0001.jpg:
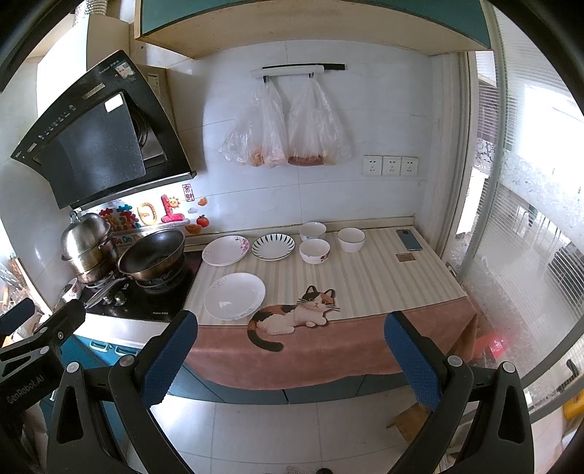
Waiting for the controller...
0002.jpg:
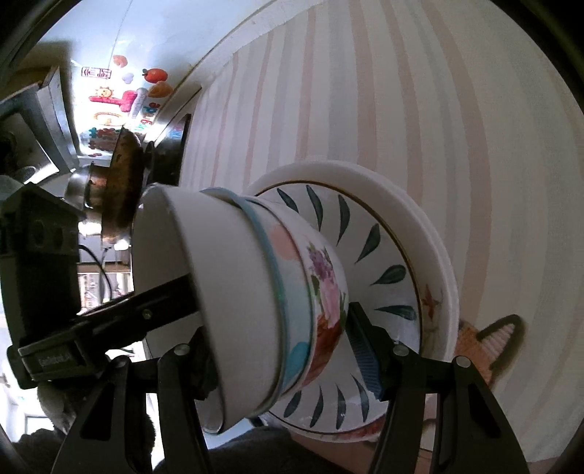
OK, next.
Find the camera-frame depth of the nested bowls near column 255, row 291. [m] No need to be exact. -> 0.07
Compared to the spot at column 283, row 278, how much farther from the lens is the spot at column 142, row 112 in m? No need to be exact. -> 0.35
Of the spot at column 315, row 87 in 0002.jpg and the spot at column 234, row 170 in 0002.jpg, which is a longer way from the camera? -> spot at column 234, row 170 in 0002.jpg
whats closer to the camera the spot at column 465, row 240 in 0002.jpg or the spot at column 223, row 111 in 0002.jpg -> spot at column 465, row 240 in 0002.jpg
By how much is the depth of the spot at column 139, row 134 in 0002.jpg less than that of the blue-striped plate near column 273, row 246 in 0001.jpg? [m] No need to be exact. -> 0.39
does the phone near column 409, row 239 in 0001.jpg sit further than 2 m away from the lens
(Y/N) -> N
